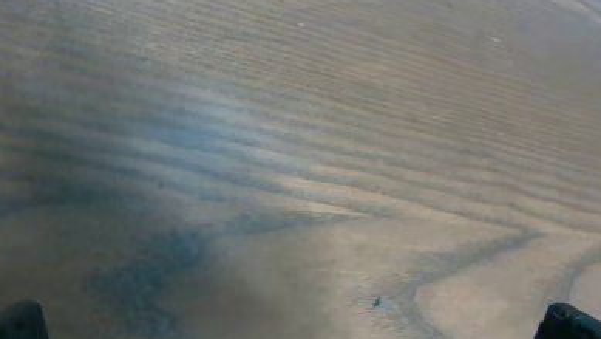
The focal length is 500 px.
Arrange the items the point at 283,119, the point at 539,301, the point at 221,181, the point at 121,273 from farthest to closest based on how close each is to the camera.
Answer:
1. the point at 539,301
2. the point at 283,119
3. the point at 221,181
4. the point at 121,273

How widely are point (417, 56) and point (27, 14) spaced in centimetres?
19.3

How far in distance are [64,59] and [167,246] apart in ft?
0.263

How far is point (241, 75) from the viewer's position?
219mm

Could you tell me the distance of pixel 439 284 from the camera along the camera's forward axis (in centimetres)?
22.9

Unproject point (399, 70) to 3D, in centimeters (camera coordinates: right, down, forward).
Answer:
(5.2, -5.3, 26.8)

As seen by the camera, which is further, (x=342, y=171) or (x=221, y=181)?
(x=342, y=171)

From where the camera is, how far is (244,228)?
0.637 ft

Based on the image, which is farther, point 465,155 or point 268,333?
point 465,155

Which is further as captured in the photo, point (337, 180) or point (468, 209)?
point (468, 209)

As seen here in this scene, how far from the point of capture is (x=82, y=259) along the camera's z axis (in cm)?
16.3

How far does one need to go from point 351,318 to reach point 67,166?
0.398 feet

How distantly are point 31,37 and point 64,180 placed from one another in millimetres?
57

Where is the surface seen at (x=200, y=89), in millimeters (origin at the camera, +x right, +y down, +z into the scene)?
(-42, -33, 207)

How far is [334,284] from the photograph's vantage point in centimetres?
20.4

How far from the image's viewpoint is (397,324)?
211 mm

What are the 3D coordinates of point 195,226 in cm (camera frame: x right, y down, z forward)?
(-3.9, 2.1, 18.5)

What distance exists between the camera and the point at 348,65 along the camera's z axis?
25.1 centimetres

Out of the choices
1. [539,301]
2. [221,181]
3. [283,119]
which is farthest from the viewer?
[539,301]

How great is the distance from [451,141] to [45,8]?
0.200 m

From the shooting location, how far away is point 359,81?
251mm

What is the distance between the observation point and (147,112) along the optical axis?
0.192 meters

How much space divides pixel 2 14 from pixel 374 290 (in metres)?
0.179
